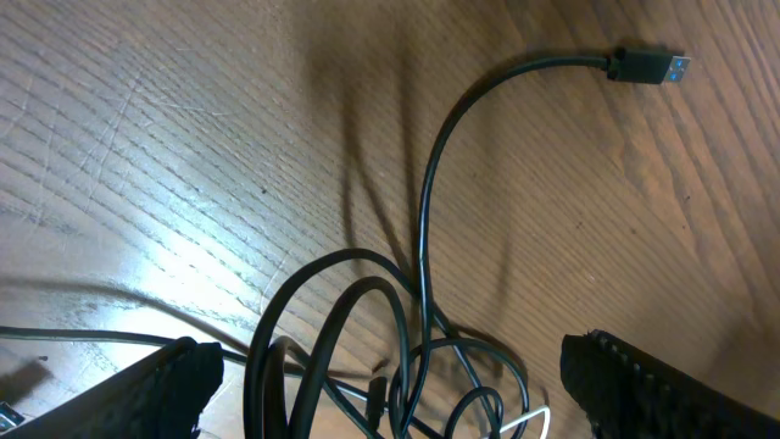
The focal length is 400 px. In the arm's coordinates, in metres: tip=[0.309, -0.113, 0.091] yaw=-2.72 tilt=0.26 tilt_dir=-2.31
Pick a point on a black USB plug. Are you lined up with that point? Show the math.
Black USB plug: at (638, 66)
Going straight down, the gripper lands at: (339, 218)
Gap right in the image ≈ 0.145 m
Gap up in the image ≈ 0.070 m
Image right, in the arm's axes = (cos(yaw), sin(yaw)) = (cos(-2.72), sin(-2.72)) = (-0.912, -0.409)
Image up, in the arm's axes = (-sin(yaw), cos(yaw)) = (0.409, -0.912)
Move = gap right × image right + gap up × image up = 0.145 × (-0.912, -0.409) + 0.070 × (0.409, -0.912) = (-0.104, -0.123) m
New position = tip + move = (0.309, -0.113) + (-0.104, -0.123) = (0.205, -0.236) m
Length of the move = √((-0.104)² + (-0.123)²) = 0.161 m
Lined up (within 0.02 m)? 0.161 ≥ 0.02, so no
